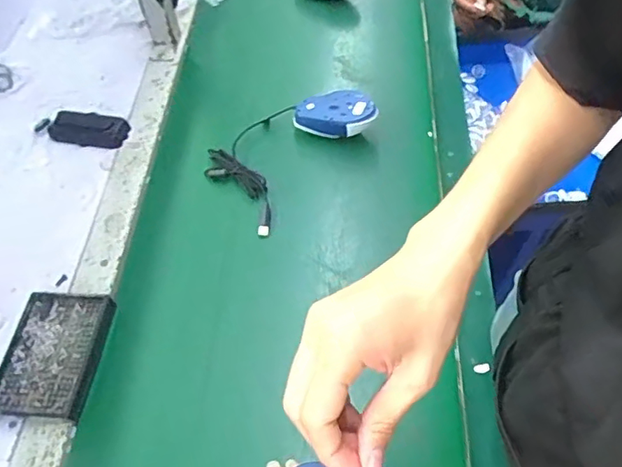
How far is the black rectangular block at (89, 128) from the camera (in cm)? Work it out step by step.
Endpoints: (48, 125), (129, 133)
True span ≈ 11.6 cm
Span in pixels = √((129 - 48)² + (133 - 125)²) = 81 px
Focal length ≈ 530 px
Depth = focal length × true span / span in pixels = 530 × 11.6 / 81 = 75.9 cm
